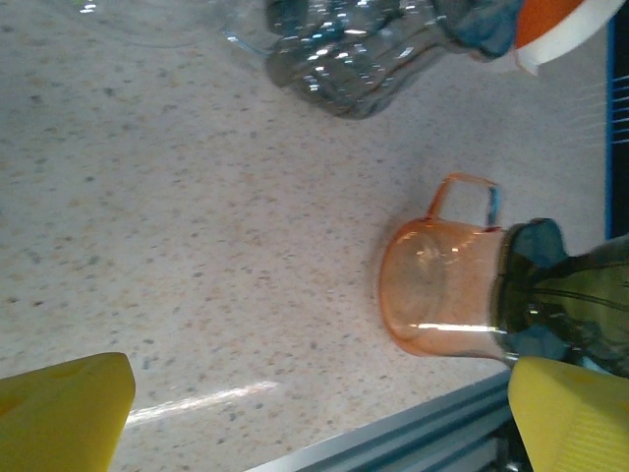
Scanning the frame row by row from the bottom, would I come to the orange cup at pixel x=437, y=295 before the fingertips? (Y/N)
N

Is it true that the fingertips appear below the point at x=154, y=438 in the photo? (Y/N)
N

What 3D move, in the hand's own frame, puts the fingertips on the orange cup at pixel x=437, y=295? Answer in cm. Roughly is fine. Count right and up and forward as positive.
[8, -8, 14]

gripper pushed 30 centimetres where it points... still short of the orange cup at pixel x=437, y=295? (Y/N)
N

